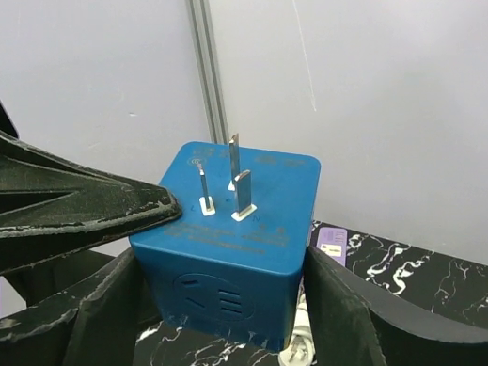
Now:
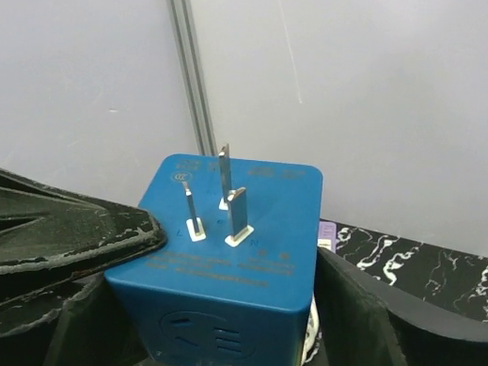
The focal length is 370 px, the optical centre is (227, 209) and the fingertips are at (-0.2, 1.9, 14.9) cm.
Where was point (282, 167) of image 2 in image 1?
[285, 156]
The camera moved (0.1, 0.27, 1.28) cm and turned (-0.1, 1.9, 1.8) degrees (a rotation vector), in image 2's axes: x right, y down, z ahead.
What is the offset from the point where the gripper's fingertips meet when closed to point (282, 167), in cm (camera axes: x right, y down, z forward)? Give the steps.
Same point in image 1: (285, 156)
Lens distortion: too large to triangulate
Depth ~ 13.0 cm
Right of the camera = (x - centre x) * depth / focal length = (282 - 227) * 13.0 / 370 = 1.9 cm
Down from the camera = (y - centre y) * depth / focal length = (167 - 209) * 13.0 / 370 = -1.5 cm
From the fingertips = (right, down, depth) - fingertips = (1.9, -1.5, 13.0) - (-0.2, 1.9, 14.9) = (2.1, -3.4, -1.9) cm
Between the fingers? no
